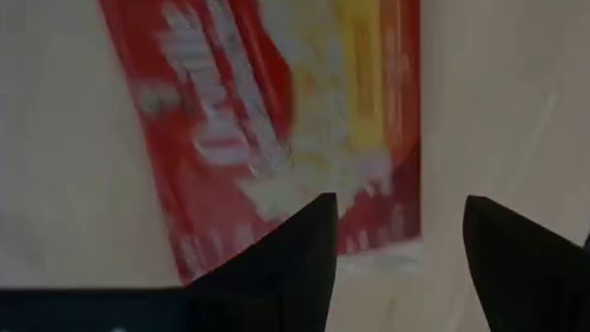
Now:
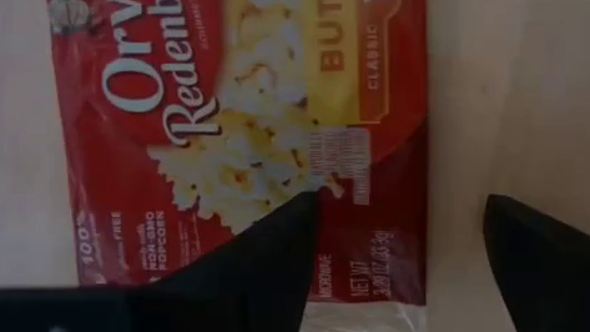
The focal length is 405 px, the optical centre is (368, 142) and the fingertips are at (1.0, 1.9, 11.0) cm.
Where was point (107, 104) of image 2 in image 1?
[199, 157]
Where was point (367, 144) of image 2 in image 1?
[388, 158]
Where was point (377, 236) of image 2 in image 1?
[395, 209]
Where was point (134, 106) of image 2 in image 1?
[223, 160]
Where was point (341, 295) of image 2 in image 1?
[372, 245]
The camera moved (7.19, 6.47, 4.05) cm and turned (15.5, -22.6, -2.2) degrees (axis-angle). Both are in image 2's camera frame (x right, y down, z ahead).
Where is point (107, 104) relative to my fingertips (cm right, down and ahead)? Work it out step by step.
Same point in image 1: (199, 157)
Lens distortion: small
Corrected for the turn = (199, 157) rotated by (-15.5, 22.6, 2.2) degrees = (363, 263)
Parallax in x = 363 - 107 = 256 px
Pixels from centre = 363 - 368 = -5 px
Depth = (focal length · move right - pixels from centre · move ahead) / parallax = (405 · 7.19 - (-5) · 4.05) / 256 = (2911.95 - (-20.25)) / 256 = 2932.2 / 256 = 11.5 cm
Right of the camera = (x - centre x) · depth / focal length = (107 - 368) · 11.5 / 405 = -7.4 cm
Down from the camera = (y - centre y) · depth / focal length = (104 - 142) · 11.5 / 405 = -1.1 cm
From the fingertips = (right, down, depth) - fingertips = (-7.4, -1.1, 11.5) - (1.0, 1.9, 11.0) = (-8.4, -3.0, 0.5) cm
Is that point where the fingertips would close? no
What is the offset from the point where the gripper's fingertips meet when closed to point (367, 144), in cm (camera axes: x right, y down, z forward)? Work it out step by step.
Same point in image 1: (388, 158)
Lens distortion: small
Corrected for the turn = (388, 158) rotated by (-15.5, 22.6, 2.2) degrees = (564, 286)
Parallax in x = 564 - 367 = 197 px
Pixels from centre = 564 - 368 = 196 px
Depth = (focal length · move right - pixels from centre · move ahead) / parallax = (405 · 7.19 - 196 · 4.05) / 197 = (2911.95 - 793.8) / 197 = 2118.15 / 197 = 10.8 cm
Right of the camera = (x - centre x) · depth / focal length = (367 - 368) · 10.8 / 405 = 0.0 cm
Down from the camera = (y - centre y) · depth / focal length = (144 - 142) · 10.8 / 405 = 0.1 cm
From the fingertips = (right, down, depth) - fingertips = (0.0, 0.1, 10.8) - (1.0, 1.9, 11.0) = (-1.0, -1.8, -0.2) cm
Is that point where the fingertips would close? maybe
